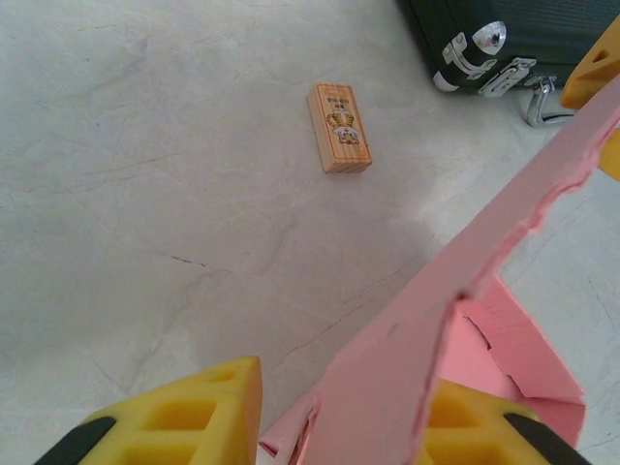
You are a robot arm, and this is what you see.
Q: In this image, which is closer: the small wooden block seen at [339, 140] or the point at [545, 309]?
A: small wooden block seen at [339, 140]
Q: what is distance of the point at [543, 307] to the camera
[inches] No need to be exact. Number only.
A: 11
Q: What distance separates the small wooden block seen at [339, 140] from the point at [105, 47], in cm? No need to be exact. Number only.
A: 15
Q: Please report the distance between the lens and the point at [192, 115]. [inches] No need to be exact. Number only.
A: 9
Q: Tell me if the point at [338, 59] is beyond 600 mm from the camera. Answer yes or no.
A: no
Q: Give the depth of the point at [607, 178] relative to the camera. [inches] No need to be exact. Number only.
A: 15
